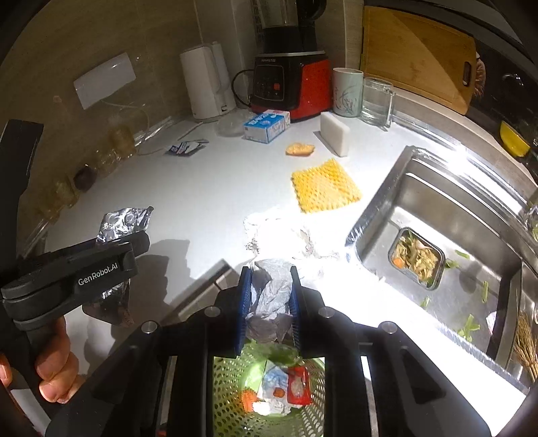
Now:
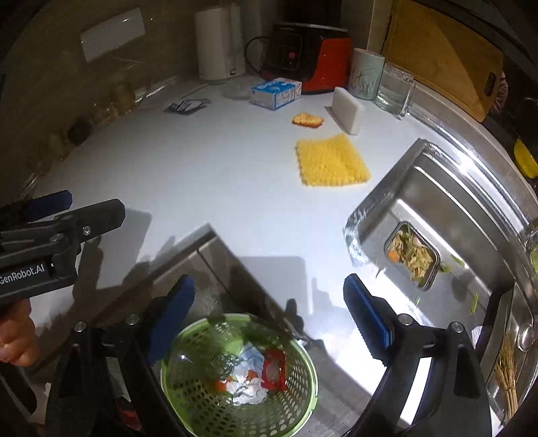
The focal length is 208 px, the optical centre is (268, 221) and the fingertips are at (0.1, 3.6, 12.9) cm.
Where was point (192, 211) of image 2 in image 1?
[206, 250]
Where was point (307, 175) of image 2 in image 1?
[304, 204]
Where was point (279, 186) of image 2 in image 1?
[280, 218]
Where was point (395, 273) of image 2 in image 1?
[401, 278]
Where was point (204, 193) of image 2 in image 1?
[214, 232]
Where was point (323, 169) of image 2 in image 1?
[319, 196]
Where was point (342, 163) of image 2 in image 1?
[335, 187]
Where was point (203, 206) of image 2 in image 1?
[215, 244]
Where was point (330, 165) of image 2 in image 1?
[324, 191]
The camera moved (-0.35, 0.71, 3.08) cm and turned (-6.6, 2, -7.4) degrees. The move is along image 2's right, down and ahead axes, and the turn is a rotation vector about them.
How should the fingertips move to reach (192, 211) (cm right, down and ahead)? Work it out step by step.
Same point in image 1: (206, 250)
Lens distortion: small
Without the rotation = (206, 250) rotated by (6.6, -2, 7.4) degrees = (197, 217)
Disparity in y = 217 − 211 = 6 px, too small to triangulate
Estimated depth ≈ 24.4 cm
Right of the camera ≈ -9.4 cm
Down from the camera ≈ -1.1 cm
Offset = (right, down, depth) − fingertips = (-9.4, -1.1, 24.4) − (0.1, 3.6, 12.9) = (-9.5, -4.7, 11.5) cm
Between the fingers? no
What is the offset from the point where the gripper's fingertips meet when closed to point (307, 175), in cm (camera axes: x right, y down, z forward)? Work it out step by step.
Same point in image 1: (304, 204)
Lens distortion: small
Without the rotation = (304, 204) rotated by (6.6, -2, 7.4) degrees = (301, 184)
Disparity in y = 184 − 175 = 9 px, too small to triangulate
Estimated depth ≈ 26.8 cm
Right of the camera = (x − centre x) × depth / focal length = (307 − 268) × 26.8 / 208 = 5.0 cm
Down from the camera = (y − centre y) × depth / focal length = (175 − 221) × 26.8 / 208 = -5.9 cm
Offset = (right, down, depth) − fingertips = (5.0, -5.9, 26.8) − (0.1, 3.6, 12.9) = (4.9, -9.5, 13.9) cm
Between the fingers? no
